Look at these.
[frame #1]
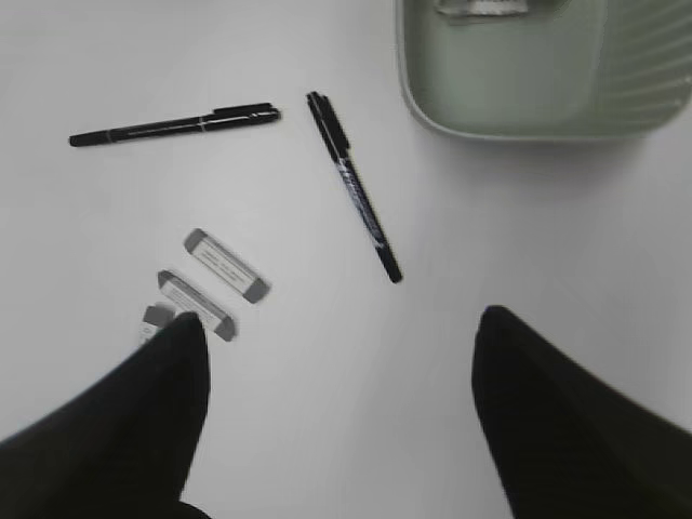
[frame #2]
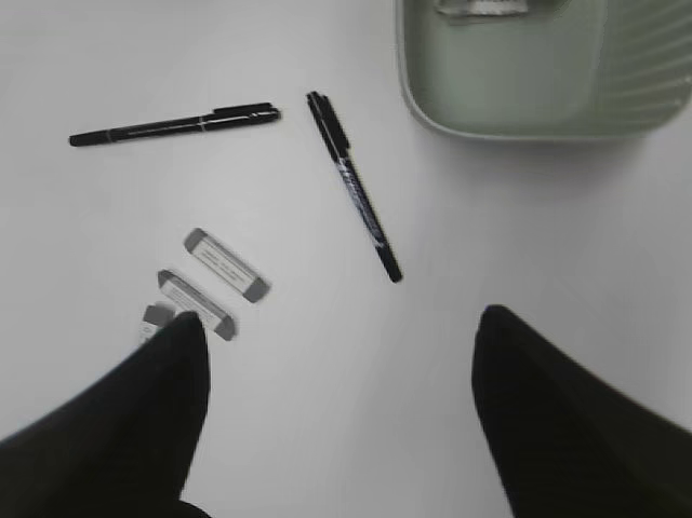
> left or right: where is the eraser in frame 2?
Left
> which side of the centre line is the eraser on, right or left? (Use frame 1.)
Left
